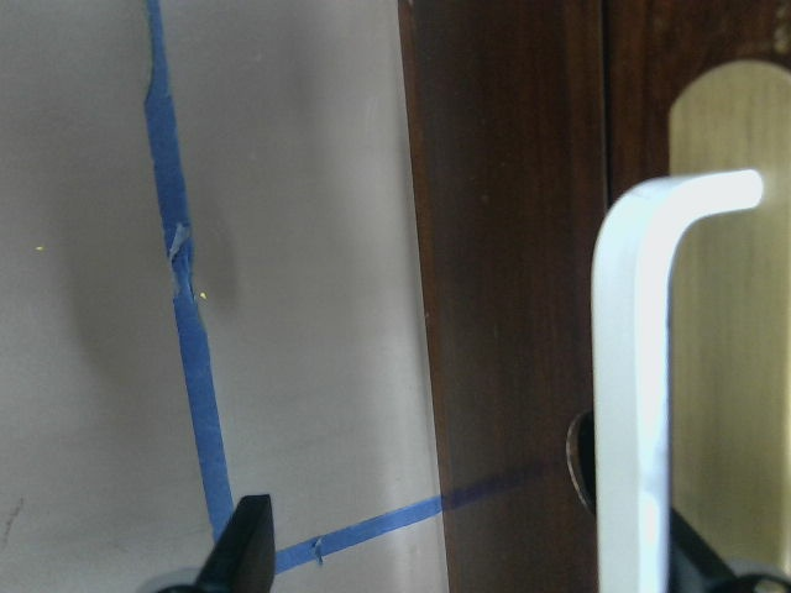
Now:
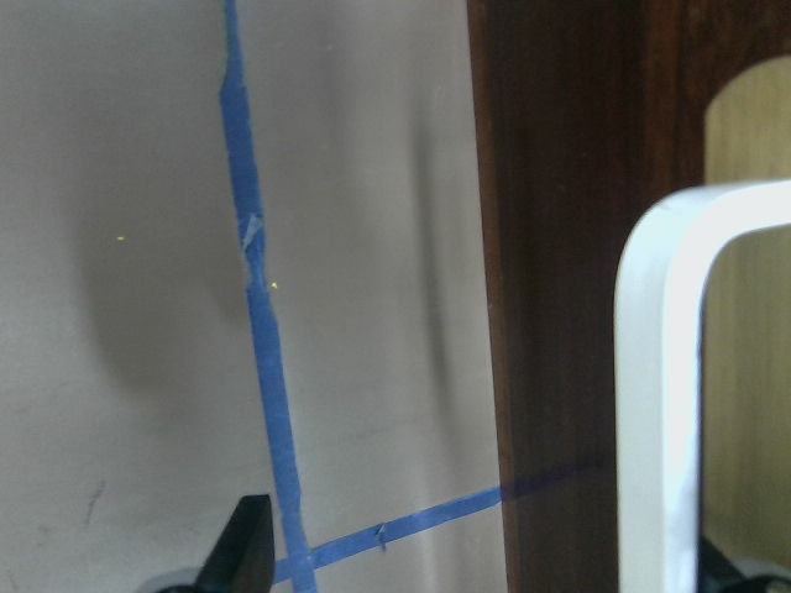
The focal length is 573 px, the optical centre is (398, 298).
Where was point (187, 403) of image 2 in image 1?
[111, 416]
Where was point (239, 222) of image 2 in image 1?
[165, 232]
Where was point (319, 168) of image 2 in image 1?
[249, 178]
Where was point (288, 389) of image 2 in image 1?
[219, 401]
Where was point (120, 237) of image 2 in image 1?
[39, 247]
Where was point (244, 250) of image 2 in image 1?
[170, 260]
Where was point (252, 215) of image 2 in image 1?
[179, 225]
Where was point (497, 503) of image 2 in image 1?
[437, 513]
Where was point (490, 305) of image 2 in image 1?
[426, 315]
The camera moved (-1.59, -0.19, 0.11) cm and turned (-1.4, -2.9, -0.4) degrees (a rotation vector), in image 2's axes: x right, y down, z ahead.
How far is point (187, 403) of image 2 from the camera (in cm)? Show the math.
Match in image 1: (111, 416)
Lens distortion: small
With the camera's turn undone = (111, 416) rotated by (1.4, 2.9, 0.4) degrees = (147, 397)
Disparity in x = 147 - 187 = -40 px
Pixels from centre = 147 - 398 = -251 px
Depth = (focal length * move right - pixels from centre * move ahead) / disparity = (573 * (-1.59) - (-251) * 0.11) / (-40) = (-911.07 - (-27.61)) / (-40) = -883.46 / (-40) = 22.1 cm
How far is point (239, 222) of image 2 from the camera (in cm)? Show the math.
Match in image 1: (165, 232)
Lens distortion: small
With the camera's turn undone = (165, 232) rotated by (1.4, 2.9, 0.4) degrees = (198, 218)
Disparity in x = 198 - 239 = -41 px
Pixels from centre = 198 - 398 = -200 px
Depth = (focal length * move right - pixels from centre * move ahead) / disparity = (573 * (-1.59) - (-200) * 0.11) / (-41) = (-911.07 - (-22)) / (-41) = -889.07 / (-41) = 21.7 cm
